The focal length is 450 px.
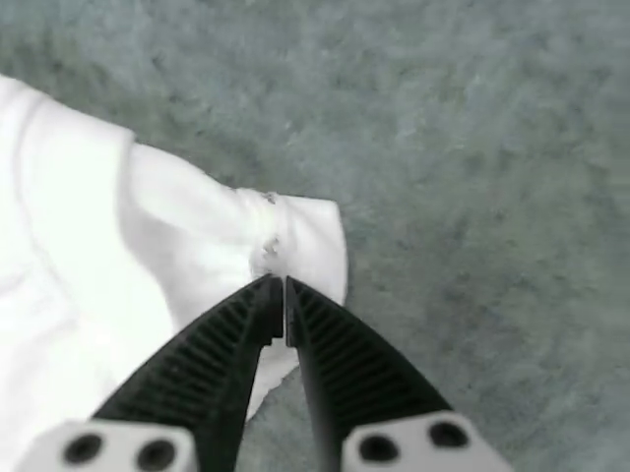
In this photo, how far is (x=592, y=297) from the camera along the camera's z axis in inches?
5.34

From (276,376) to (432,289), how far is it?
5.4 centimetres

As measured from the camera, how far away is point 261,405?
0.470ft

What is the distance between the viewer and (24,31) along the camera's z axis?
0.10m

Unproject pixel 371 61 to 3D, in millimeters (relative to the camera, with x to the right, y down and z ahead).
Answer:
(15, -41, 109)

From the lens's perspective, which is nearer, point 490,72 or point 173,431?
point 173,431

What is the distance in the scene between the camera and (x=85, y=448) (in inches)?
2.86

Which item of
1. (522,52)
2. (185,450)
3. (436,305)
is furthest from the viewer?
(436,305)

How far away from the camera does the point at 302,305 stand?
0.373 feet

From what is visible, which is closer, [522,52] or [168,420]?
[168,420]

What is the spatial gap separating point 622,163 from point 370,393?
95mm

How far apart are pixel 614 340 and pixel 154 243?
14.3cm

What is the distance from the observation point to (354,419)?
0.269 feet

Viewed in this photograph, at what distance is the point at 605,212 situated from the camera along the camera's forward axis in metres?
0.13

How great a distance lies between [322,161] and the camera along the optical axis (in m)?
0.12

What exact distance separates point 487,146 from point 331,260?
51mm

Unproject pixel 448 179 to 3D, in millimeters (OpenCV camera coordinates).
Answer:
(38, -14, 121)

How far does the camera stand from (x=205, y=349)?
9.8cm

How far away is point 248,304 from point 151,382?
31mm

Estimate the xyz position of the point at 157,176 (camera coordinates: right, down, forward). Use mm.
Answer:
(-38, -14, 113)

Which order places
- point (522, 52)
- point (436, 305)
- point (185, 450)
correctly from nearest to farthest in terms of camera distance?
point (185, 450), point (522, 52), point (436, 305)

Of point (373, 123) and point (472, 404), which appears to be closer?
point (373, 123)

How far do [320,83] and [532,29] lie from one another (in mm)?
53
